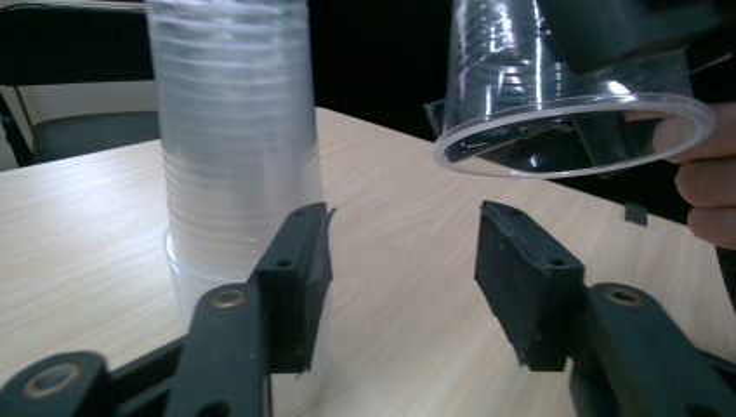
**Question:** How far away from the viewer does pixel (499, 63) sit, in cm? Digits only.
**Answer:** 9.5

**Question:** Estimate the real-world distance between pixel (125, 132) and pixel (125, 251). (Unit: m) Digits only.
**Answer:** 1.007

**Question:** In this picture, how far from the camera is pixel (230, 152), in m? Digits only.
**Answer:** 0.122

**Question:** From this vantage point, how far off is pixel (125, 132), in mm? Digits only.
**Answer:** 1106

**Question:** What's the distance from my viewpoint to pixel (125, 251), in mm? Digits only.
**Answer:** 288

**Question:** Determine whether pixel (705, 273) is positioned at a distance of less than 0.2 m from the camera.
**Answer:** no

